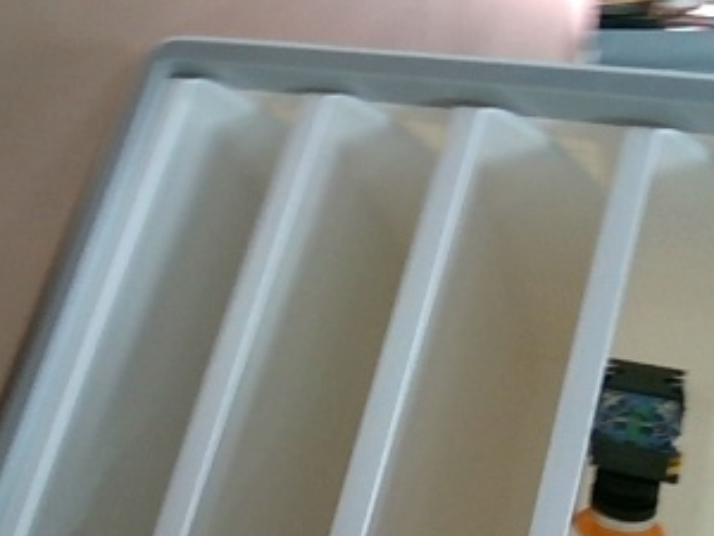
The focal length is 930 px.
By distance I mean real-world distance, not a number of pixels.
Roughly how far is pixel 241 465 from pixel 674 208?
19.6cm

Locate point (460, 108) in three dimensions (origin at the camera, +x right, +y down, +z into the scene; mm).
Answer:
(40, -62, 370)

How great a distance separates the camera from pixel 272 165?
17.46 inches

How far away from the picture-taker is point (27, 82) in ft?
1.15

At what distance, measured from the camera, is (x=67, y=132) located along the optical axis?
1.237 feet

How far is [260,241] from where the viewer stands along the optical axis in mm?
366

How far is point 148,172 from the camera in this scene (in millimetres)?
396

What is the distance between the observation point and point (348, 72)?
1.248ft

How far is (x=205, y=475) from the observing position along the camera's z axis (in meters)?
0.34

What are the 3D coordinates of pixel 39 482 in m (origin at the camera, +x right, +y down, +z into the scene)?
(-0.126, 0.085, 0.357)

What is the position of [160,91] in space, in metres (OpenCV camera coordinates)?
(-0.086, -0.076, 0.405)

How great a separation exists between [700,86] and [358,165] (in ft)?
0.47

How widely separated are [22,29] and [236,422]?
166mm

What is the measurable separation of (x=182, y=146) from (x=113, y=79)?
4.1 cm

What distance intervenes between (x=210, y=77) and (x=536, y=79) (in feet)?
0.47

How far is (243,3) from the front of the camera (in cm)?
49.3

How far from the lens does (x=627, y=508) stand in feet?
1.21

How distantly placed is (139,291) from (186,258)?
3.2 cm
